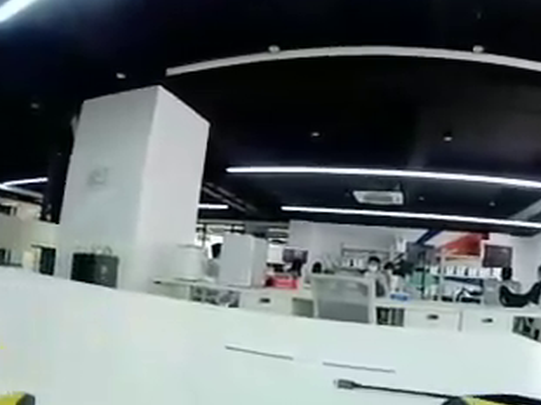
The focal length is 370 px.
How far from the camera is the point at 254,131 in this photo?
184.00 inches

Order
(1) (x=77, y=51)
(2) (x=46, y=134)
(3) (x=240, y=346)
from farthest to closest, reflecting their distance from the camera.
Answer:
(2) (x=46, y=134)
(1) (x=77, y=51)
(3) (x=240, y=346)

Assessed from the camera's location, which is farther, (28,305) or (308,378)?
(28,305)

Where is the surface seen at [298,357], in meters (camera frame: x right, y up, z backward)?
(0.051, -0.264, -0.592)

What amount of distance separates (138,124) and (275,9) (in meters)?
1.70

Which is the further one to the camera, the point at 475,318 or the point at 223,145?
the point at 223,145

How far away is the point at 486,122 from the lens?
3.61 metres

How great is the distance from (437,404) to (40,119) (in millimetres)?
5178

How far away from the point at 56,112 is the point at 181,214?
2.24 meters

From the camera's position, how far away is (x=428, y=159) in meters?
4.75

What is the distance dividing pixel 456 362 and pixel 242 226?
502.6 cm

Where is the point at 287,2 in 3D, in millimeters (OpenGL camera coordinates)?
(157, 1550, -2541)

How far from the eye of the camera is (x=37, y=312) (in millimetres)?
655

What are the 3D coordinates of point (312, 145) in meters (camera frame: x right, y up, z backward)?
(0.564, 0.775, -4.898)

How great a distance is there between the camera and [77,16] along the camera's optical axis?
8.407 ft

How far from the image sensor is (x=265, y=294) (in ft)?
8.65

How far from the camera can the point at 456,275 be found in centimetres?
561.2

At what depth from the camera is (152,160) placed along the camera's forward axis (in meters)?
3.34

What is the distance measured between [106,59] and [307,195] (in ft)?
11.52

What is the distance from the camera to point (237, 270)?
2798 mm

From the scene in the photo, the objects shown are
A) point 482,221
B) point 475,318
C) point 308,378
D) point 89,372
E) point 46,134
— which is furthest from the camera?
point 482,221

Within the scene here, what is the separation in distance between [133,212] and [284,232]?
2826 millimetres

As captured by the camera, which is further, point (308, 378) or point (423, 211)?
point (423, 211)
